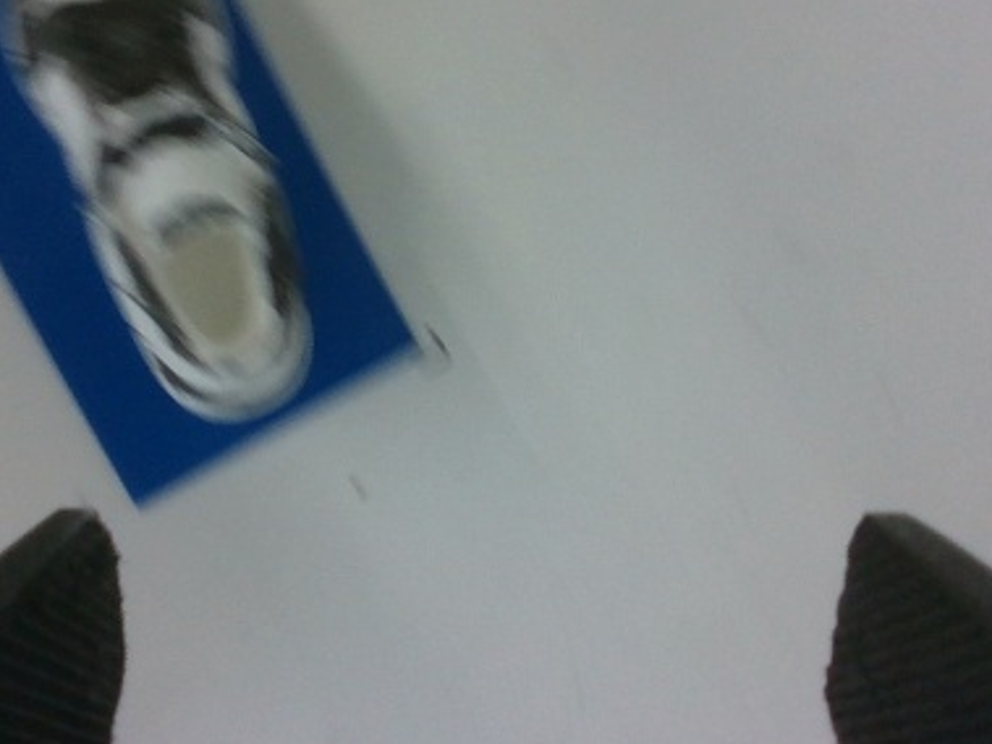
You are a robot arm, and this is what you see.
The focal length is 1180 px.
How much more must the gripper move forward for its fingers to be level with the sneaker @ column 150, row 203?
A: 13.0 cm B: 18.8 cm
B
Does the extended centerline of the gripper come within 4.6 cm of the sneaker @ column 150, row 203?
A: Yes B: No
B
